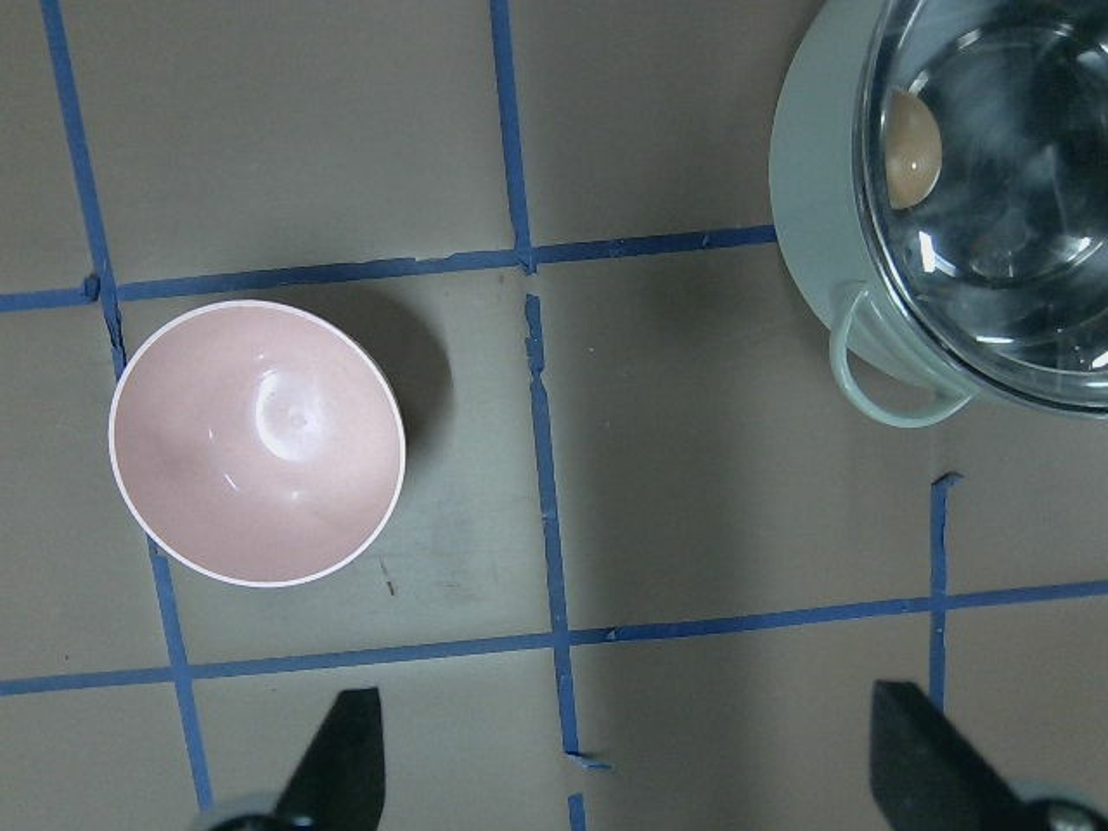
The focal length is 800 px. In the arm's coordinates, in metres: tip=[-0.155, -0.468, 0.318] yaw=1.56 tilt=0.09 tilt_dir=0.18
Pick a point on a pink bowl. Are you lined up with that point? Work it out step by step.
Pink bowl: pixel (255, 431)
Spot straight below the gripper: (570, 410)
Gap right in the picture ≈ -0.183 m
Gap up in the picture ≈ -0.008 m
Picture right, in the arm's axes = (cos(yaw), sin(yaw)) = (cos(1.56), sin(1.56)) = (0.011, 1.000)
Picture up, in the arm's axes = (-sin(yaw), cos(yaw)) = (-1.000, 0.011)
Move = gap right · picture right + gap up · picture up = -0.183 · (0.011, 1.000) + (-0.008) · (-1.000, 0.011) = (0.006, -0.183) m
Goal = tip + move = (-0.155, -0.468) + (0.006, -0.183) = (-0.149, -0.651) m
Distance to move = √(0.006² + (-0.183)²) = 0.183 m
Lined up (within 0.02 m)? 0.183 ≥ 0.02, so no
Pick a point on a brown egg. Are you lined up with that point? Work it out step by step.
Brown egg: pixel (913, 142)
Spot straight below the gripper: (570, 410)
Gap right in the picture ≈ 0.165 m
Gap up in the picture ≈ 0.141 m
Picture right, in the arm's axes = (cos(yaw), sin(yaw)) = (cos(1.56), sin(1.56)) = (0.011, 1.000)
Picture up, in the arm's axes = (-sin(yaw), cos(yaw)) = (-1.000, 0.011)
Move = gap right · picture right + gap up · picture up = 0.165 · (0.011, 1.000) + 0.141 · (-1.000, 0.011) = (-0.139, 0.167) m
Goal = tip + move = (-0.155, -0.468) + (-0.139, 0.167) = (-0.294, -0.301) m
Distance to move = √((-0.139)² + 0.167²) = 0.217 m
Lined up (within 0.02 m)? 0.217 ≥ 0.02, so no
